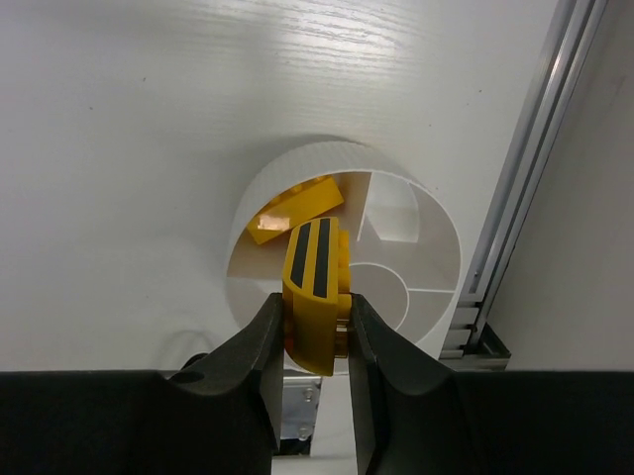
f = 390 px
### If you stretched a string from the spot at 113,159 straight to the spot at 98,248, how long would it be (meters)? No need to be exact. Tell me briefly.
distance from the spot at 113,159 to the spot at 98,248 is roughly 0.08 meters

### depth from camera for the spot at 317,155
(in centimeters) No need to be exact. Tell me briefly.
The depth of the spot at 317,155 is 24 centimeters.

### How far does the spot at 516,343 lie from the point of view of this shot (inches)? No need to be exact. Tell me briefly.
The spot at 516,343 is at a depth of 16 inches.

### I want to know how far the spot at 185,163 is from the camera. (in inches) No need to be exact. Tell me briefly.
The spot at 185,163 is at a depth of 11 inches.

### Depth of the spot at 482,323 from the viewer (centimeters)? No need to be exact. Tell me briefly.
Measured from the camera, the spot at 482,323 is 45 centimeters away.

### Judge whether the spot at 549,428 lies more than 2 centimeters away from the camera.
Yes.

